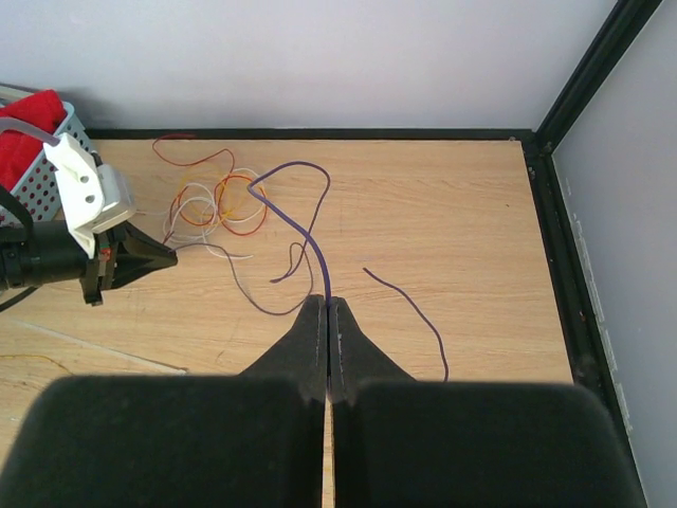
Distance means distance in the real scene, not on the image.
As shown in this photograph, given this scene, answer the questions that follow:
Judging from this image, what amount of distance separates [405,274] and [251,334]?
0.207 meters

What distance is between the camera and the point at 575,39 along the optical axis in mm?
506

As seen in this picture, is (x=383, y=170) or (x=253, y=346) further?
(x=383, y=170)

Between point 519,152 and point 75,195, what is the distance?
56.6cm

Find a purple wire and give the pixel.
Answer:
(307, 228)

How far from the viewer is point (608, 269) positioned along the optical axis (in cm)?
52.0

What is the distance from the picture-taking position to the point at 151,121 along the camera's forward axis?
671 mm

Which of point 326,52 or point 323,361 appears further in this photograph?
point 326,52

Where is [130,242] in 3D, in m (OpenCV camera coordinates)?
(-0.190, -0.008, 0.407)

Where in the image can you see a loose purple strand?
(416, 309)

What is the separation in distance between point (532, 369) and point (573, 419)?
50.5cm

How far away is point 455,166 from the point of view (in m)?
0.597

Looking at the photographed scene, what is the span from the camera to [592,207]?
55.5cm

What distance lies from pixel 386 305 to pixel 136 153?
435 millimetres

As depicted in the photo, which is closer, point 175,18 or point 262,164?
point 175,18

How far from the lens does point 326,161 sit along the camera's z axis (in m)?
0.611

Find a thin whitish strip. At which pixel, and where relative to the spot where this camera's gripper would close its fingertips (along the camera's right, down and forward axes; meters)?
(124,356), offset (-0.235, 0.108, 0.349)

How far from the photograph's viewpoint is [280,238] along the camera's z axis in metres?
0.559

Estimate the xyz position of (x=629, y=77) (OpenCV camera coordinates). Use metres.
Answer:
(0.364, -0.205, 0.478)

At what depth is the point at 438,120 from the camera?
64.3 cm
